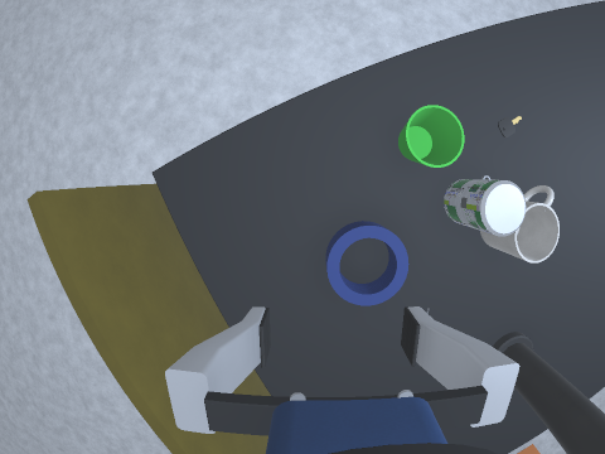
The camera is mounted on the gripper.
Question: Which of these is closer to the viewer: the can at pixel [485, 204] or the point at [473, 158]?
Answer: Closer: the can at pixel [485, 204]

Question: Which is the more faraway one, the mug at pixel [532, 231] or the point at [232, 10]?
Answer: The point at [232, 10] lies farther out.

Question: Distance of the cup at pixel [432, 136] from the lens?
Answer: That's 17.4 inches.

Question: Can you tell how far the point at [342, 93] is from the camera?
Answer: Maybe 17.6 inches.

Question: Does the point at [23, 151] lie farther from the camera than the point at [400, 370]? Write 1 for yes and 0 for no.
Answer: 1

Question: How far from the camera would you say the point at [251, 10] is?
Answer: I'd say 46.2 inches.

Question: Based on this photo, what's the distance between the can at pixel [485, 204] and the cup at pixel [432, 136]?
Answer: About 5.7 inches apart.

Question: Compute the depth of the point at [301, 218] in camera coordinates.
Answer: It's 18.6 inches away.

